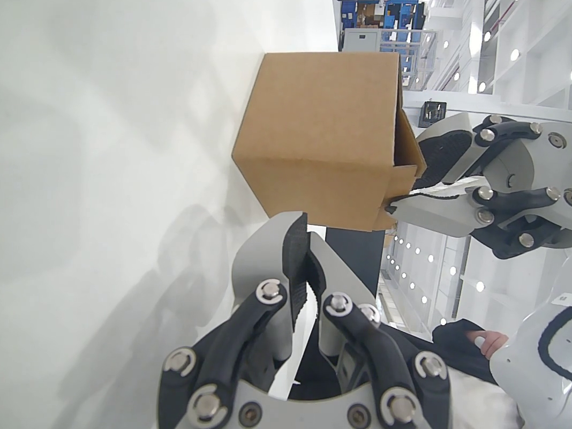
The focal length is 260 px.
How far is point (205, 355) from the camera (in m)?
0.07
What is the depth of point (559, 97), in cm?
359.0
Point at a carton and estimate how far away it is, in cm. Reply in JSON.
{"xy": [319, 137], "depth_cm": 12.8}
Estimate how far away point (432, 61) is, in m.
5.58
